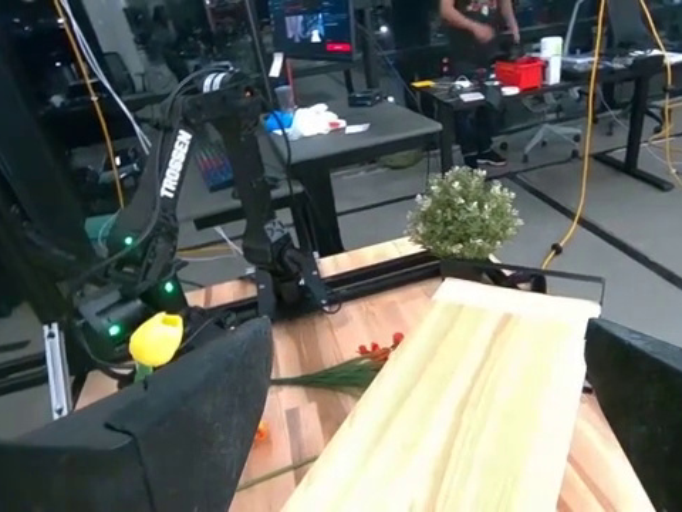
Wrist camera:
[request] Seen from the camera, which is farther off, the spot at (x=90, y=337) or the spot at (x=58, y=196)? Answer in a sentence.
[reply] Measured from the camera, the farther of the spot at (x=90, y=337) and the spot at (x=58, y=196) is the spot at (x=58, y=196).
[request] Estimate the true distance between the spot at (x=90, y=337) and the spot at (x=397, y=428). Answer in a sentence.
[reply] The distance of the spot at (x=90, y=337) from the spot at (x=397, y=428) is about 38.3 cm.
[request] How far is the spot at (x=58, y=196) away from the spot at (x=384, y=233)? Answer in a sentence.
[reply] The Euclidean distance from the spot at (x=58, y=196) to the spot at (x=384, y=233) measures 188.7 cm.
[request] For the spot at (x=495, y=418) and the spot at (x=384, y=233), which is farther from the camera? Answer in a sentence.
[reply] Checking the spot at (x=495, y=418) against the spot at (x=384, y=233), the farther from the camera turns out to be the spot at (x=384, y=233).
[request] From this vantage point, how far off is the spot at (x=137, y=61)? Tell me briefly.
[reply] The spot at (x=137, y=61) sits 338.2 cm from the camera.
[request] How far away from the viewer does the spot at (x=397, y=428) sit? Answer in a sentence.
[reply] By my estimate, the spot at (x=397, y=428) is 41.9 cm from the camera.
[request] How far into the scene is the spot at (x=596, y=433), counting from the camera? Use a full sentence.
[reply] The distance from the camera to the spot at (x=596, y=433) comes out to 52.6 cm.
